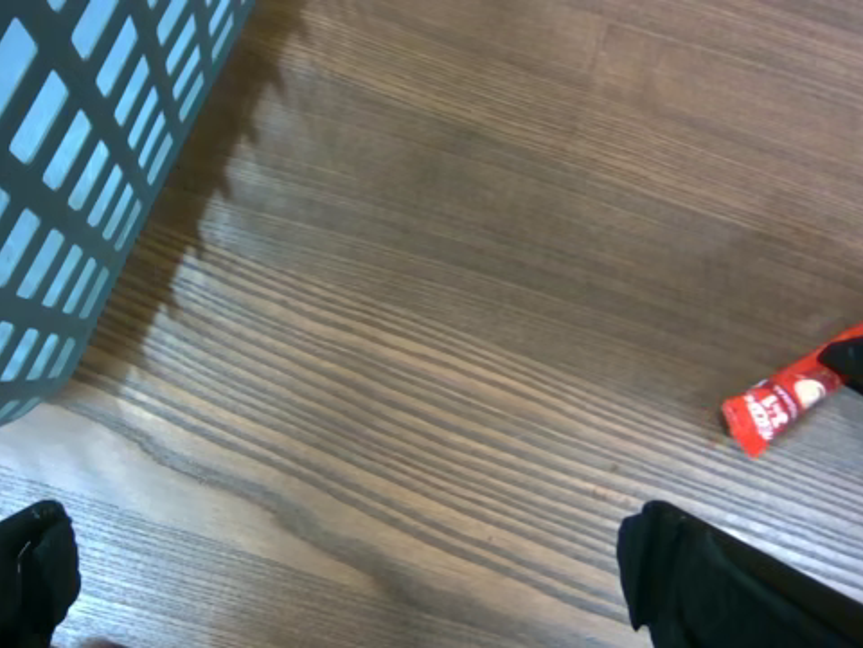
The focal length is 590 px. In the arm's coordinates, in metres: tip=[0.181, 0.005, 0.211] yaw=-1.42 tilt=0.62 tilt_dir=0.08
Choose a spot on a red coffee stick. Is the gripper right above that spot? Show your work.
Red coffee stick: at (774, 404)
Where the gripper would land: (334, 453)
Offset right in the picture ≈ 0.245 m
Offset up in the picture ≈ 0.028 m
Picture right, in the arm's axes = (cos(yaw), sin(yaw)) = (cos(-1.42), sin(-1.42)) = (0.150, -0.989)
Picture up, in the arm's axes = (-sin(yaw), cos(yaw)) = (0.989, 0.150)
Move = offset right × picture right + offset up × picture up = 0.245 × (0.150, -0.989) + 0.028 × (0.989, 0.150) = (0.064, -0.238) m
New position = tip + move = (0.181, 0.005) + (0.064, -0.238) = (0.245, -0.233) m
Distance to move = √(0.064² + (-0.238)²) = 0.246 m
Lined up (within 0.02 m)? 0.246 ≥ 0.02, so no
